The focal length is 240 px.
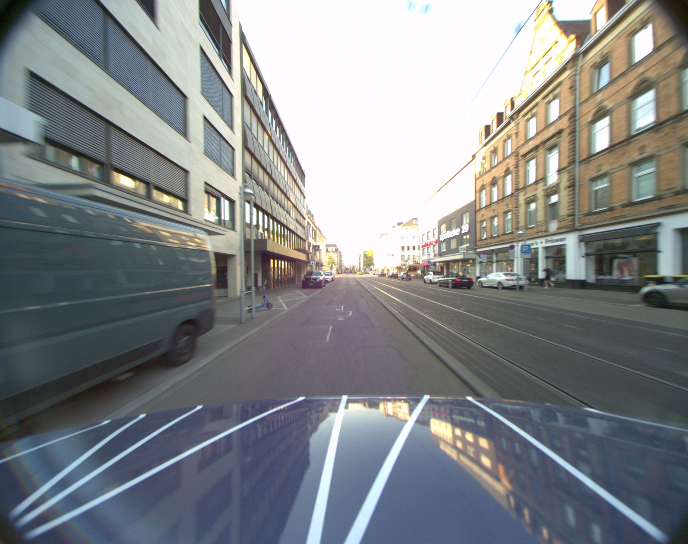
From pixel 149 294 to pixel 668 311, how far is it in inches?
649

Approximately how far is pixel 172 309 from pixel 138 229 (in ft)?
4.20

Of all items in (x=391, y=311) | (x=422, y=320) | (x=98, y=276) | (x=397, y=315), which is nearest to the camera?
(x=98, y=276)

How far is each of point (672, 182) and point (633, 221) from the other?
90.6 inches

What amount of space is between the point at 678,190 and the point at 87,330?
860 inches

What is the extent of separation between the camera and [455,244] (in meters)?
37.0

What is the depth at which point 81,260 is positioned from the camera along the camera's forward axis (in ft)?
8.44

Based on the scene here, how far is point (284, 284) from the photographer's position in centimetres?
2619

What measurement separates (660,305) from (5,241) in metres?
16.9

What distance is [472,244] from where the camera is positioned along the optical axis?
31827 millimetres

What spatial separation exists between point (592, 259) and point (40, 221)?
24.7 meters

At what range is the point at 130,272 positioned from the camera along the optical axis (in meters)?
3.14

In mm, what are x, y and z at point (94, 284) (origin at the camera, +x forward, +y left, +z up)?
(2682, 2785, -114)

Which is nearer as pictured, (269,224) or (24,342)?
(24,342)

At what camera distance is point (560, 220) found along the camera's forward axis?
720 inches

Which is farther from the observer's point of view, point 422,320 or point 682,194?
point 682,194

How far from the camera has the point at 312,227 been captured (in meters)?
45.6

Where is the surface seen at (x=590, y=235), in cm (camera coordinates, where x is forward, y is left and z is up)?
(1621, -1642, 264)

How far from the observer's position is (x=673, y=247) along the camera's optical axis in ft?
40.1

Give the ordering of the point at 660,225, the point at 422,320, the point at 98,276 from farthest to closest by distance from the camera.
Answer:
the point at 660,225
the point at 422,320
the point at 98,276

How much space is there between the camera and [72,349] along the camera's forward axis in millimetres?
2470

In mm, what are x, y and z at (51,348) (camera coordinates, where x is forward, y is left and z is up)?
(2281, 2775, -699)

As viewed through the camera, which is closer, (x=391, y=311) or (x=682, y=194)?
(x=391, y=311)
